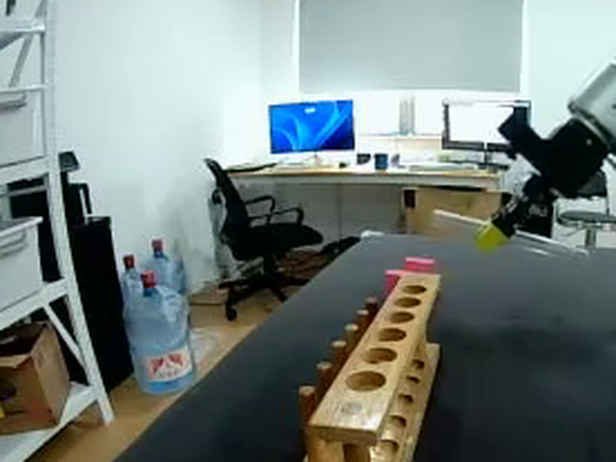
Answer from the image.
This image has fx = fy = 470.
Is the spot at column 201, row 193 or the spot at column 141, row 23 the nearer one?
the spot at column 141, row 23

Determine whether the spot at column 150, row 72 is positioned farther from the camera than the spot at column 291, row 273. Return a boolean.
false

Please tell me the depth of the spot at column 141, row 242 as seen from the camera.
2.50 meters

